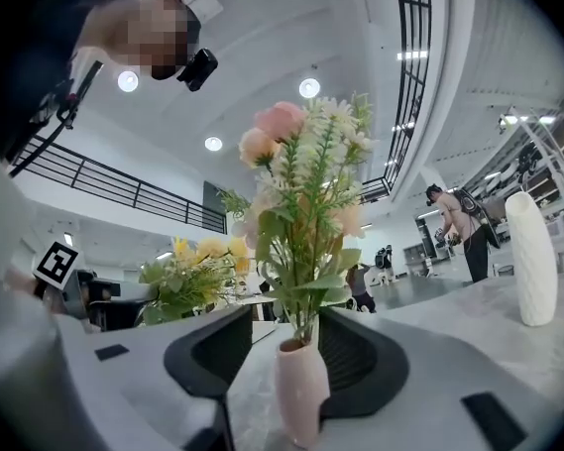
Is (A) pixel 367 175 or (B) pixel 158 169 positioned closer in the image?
(B) pixel 158 169

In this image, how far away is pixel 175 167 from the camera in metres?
4.188

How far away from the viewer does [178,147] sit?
4.320 m

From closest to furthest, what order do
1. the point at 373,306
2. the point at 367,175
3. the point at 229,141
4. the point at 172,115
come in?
the point at 373,306
the point at 172,115
the point at 229,141
the point at 367,175

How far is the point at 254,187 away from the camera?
738.0 cm

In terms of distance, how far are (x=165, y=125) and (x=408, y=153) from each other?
21.785 feet

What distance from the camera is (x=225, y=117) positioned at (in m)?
4.062

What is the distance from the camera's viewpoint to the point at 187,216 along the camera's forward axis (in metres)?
4.085

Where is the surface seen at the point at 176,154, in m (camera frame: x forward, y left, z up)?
(4.297, 3.592, 2.469)

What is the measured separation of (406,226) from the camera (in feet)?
14.458

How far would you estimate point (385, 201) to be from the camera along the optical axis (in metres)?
4.316

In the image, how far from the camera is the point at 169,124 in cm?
361.3

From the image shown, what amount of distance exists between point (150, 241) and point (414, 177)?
22.562ft

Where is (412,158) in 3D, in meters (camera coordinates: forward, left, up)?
(2.335, -2.650, 1.402)

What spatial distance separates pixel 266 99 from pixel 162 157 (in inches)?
144.99

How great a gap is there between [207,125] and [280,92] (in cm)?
249.1

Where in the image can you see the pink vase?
(299,391)

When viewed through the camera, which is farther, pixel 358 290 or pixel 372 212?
pixel 372 212
